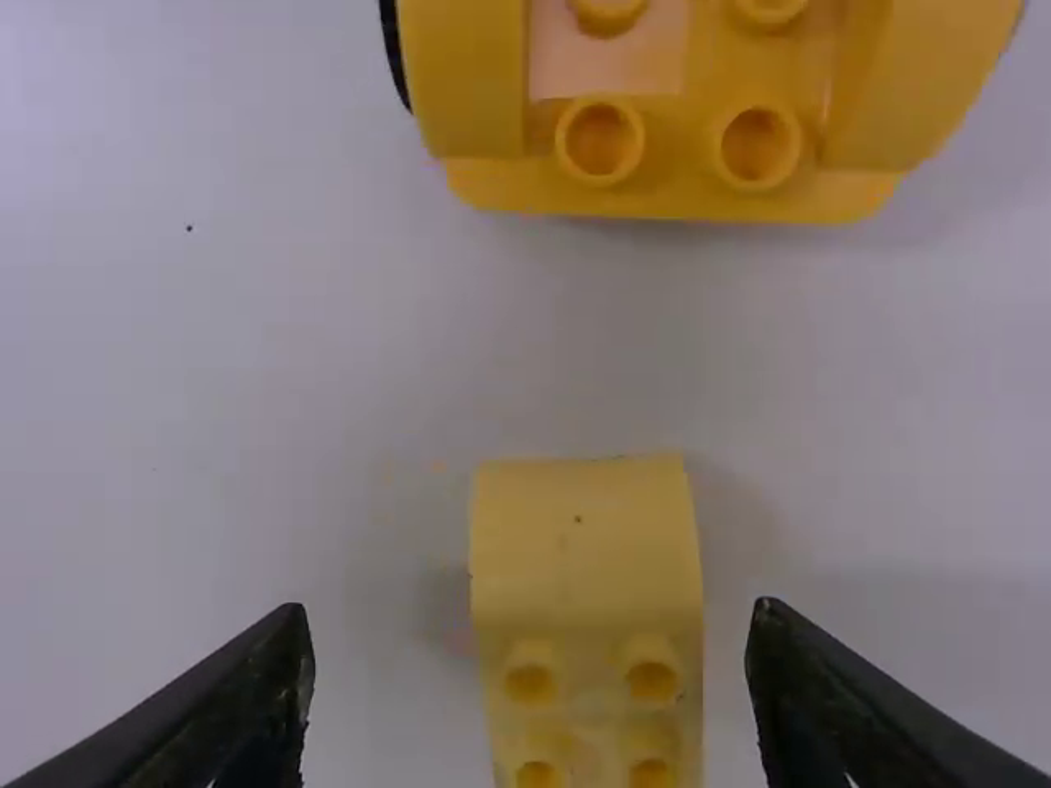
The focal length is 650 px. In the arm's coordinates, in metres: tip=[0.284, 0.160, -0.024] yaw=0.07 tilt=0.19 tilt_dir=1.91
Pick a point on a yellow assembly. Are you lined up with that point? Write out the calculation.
Yellow assembly: pixel (725, 110)
Going straight down, the gripper lands at: (532, 637)
Offset right in the picture ~ 0.021 m
Offset up in the picture ~ 0.070 m
Picture right, in the arm's axes = (cos(yaw), sin(yaw)) = (cos(0.07), sin(0.07)) = (0.998, 0.070)
Picture up, in the arm's axes = (-sin(yaw), cos(yaw)) = (-0.070, 0.998)
Move = offset right * picture right + offset up * picture up = 0.021 * (0.998, 0.070) + 0.070 * (-0.070, 0.998) = (0.016, 0.071) m
Goal = tip + move = (0.284, 0.160) + (0.016, 0.071) = (0.300, 0.231) m
Distance to move = sqrt(0.016**2 + 0.071**2) = 0.073 m
Lined up (within 0.02 m)? 0.073 >= 0.02, so no
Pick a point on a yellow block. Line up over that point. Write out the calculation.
Yellow block: pixel (585, 558)
Going straight down, the gripper lands at: (532, 637)
Offset right in the picture ~ 0.008 m
Offset up in the picture ~ 0.017 m
Picture right, in the arm's axes = (cos(yaw), sin(yaw)) = (cos(0.07), sin(0.07)) = (0.998, 0.070)
Picture up, in the arm's axes = (-sin(yaw), cos(yaw)) = (-0.070, 0.998)
Move = offset right * picture right + offset up * picture up = 0.008 * (0.998, 0.070) + 0.017 * (-0.070, 0.998) = (0.007, 0.018) m
Goal = tip + move = (0.284, 0.160) + (0.007, 0.018) = (0.291, 0.178) m
Distance to move = sqrt(0.007**2 + 0.018**2) = 0.019 m
Lined up before the move (within 0.02 m)? 0.019 < 0.02, so yes
